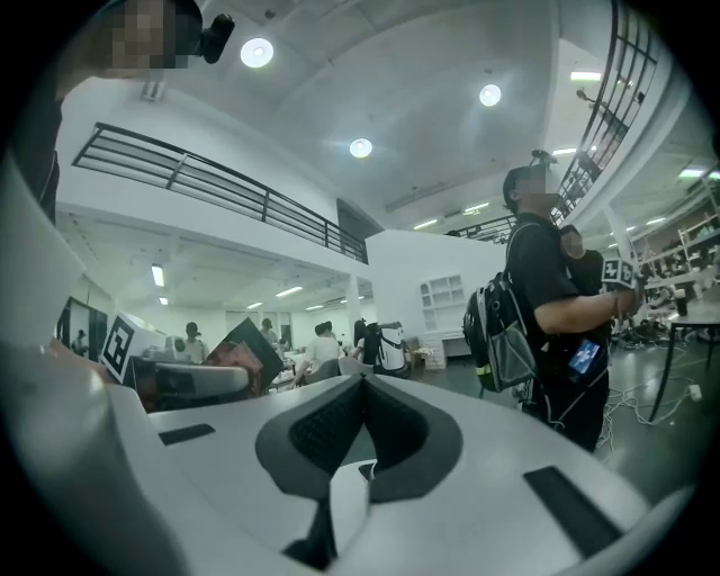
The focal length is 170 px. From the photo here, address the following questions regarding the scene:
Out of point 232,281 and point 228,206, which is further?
point 232,281

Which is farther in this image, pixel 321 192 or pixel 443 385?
pixel 321 192

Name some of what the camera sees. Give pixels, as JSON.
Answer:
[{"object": "packet", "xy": [240, 351]}]

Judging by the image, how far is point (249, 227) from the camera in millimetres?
2390

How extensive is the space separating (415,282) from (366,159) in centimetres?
412.6

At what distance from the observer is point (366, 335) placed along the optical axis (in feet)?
8.769

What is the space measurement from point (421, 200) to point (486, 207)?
3857 mm

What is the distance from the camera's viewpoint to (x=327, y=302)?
24.097 feet

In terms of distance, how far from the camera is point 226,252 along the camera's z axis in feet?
8.820

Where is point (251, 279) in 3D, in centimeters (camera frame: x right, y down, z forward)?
(-286.8, -25.9, 394.6)

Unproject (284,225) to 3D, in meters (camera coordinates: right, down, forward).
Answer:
(-1.590, -1.298, 3.158)

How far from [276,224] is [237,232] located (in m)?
0.893

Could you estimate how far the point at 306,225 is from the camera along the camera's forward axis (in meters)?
3.487

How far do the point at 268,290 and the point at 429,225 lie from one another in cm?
804.5

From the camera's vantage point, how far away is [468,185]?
5914 millimetres

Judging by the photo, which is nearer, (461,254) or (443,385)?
(443,385)

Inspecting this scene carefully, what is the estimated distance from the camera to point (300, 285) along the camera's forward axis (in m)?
4.924

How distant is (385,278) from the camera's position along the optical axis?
4.625 m
